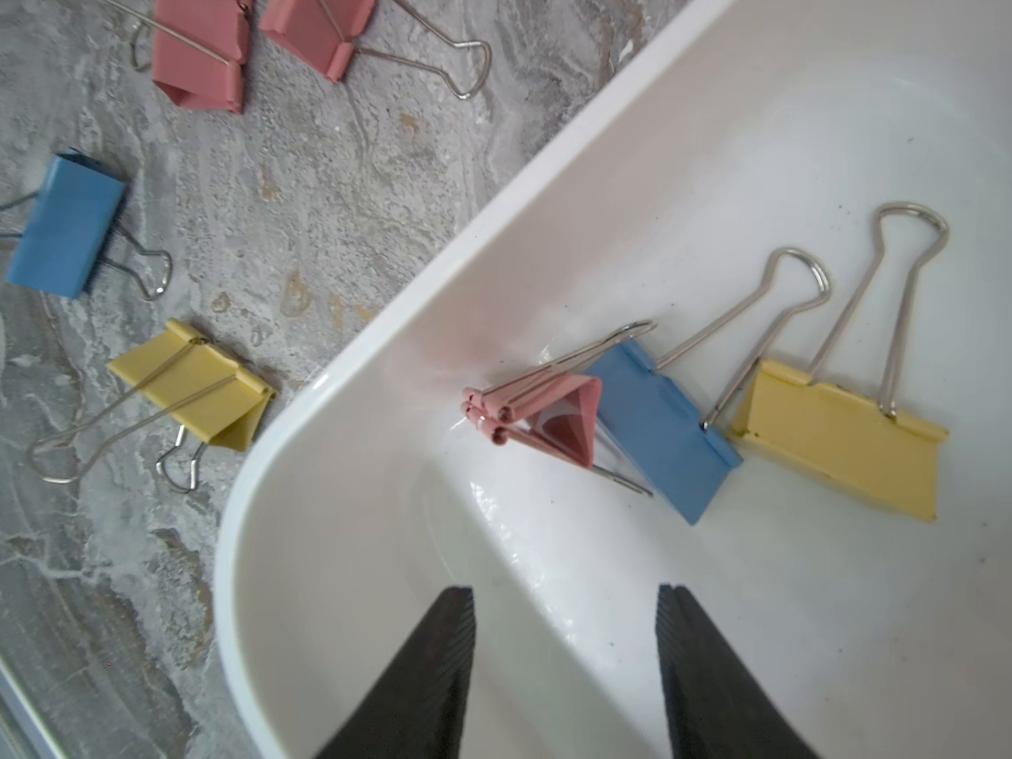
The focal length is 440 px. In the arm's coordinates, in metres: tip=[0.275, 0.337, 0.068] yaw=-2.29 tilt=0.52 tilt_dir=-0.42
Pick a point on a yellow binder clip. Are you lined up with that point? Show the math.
Yellow binder clip: pixel (843, 435)
Going straight down, the gripper lands at: (598, 527)
Offset right in the picture: about 0.069 m
Offset up in the picture: about 0.031 m
Picture right, in the arm's axes = (cos(yaw), sin(yaw)) = (cos(-2.29), sin(-2.29)) = (-0.659, -0.752)
Picture up, in the arm's axes = (-sin(yaw), cos(yaw)) = (0.752, -0.659)
Move = offset right * picture right + offset up * picture up = 0.069 * (-0.659, -0.752) + 0.031 * (0.752, -0.659) = (-0.022, -0.072) m
Goal = tip + move = (0.275, 0.337) + (-0.022, -0.072) = (0.253, 0.265) m
Distance to move = sqrt((-0.022)^2 + (-0.072)^2) = 0.075 m
Lined up (within 0.02 m)? 0.075 >= 0.02, so no
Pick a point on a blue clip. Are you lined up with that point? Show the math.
Blue clip: pixel (684, 457)
Going straight down, the gripper lands at: (598, 527)
Offset right in the picture: about 0.026 m
Offset up in the picture: about 0.024 m
Picture right, in the arm's axes = (cos(yaw), sin(yaw)) = (cos(-2.29), sin(-2.29)) = (-0.659, -0.752)
Picture up, in the arm's axes = (-sin(yaw), cos(yaw)) = (0.752, -0.659)
Move = offset right * picture right + offset up * picture up = 0.026 * (-0.659, -0.752) + 0.024 * (0.752, -0.659) = (0.001, -0.035) m
Goal = tip + move = (0.275, 0.337) + (0.001, -0.035) = (0.276, 0.302) m
Distance to move = sqrt(0.001^2 + (-0.035)^2) = 0.035 m
Lined up (within 0.02 m)? 0.035 >= 0.02, so no
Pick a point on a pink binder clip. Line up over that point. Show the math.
Pink binder clip: pixel (319, 8)
Going straight down, the gripper lands at: (598, 527)
Offset right in the picture: about -0.092 m
Offset up in the picture: about 0.161 m
Picture right, in the arm's axes = (cos(yaw), sin(yaw)) = (cos(-2.29), sin(-2.29)) = (-0.659, -0.752)
Picture up, in the arm's axes = (-sin(yaw), cos(yaw)) = (0.752, -0.659)
Move = offset right * picture right + offset up * picture up = -0.092 * (-0.659, -0.752) + 0.161 * (0.752, -0.659) = (0.182, -0.037) m
Goal = tip + move = (0.275, 0.337) + (0.182, -0.037) = (0.457, 0.300) m
Distance to move = sqrt(0.182^2 + (-0.037)^2) = 0.186 m
Lined up already (within 0.02 m)? 0.186 >= 0.02, so no
